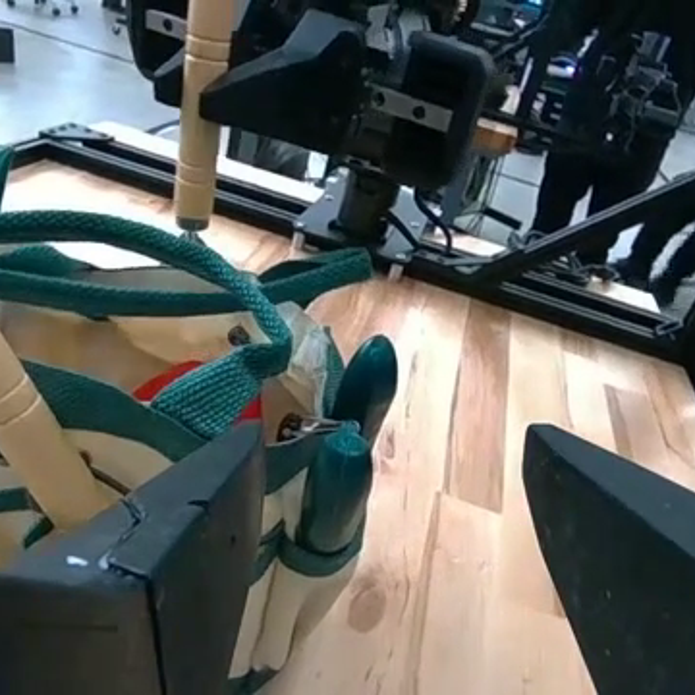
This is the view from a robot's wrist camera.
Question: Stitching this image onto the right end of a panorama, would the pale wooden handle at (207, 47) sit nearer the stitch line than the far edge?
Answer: Yes

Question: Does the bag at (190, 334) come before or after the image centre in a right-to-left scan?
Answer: After

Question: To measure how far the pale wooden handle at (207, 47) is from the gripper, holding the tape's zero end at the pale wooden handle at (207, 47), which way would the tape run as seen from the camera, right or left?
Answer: Right

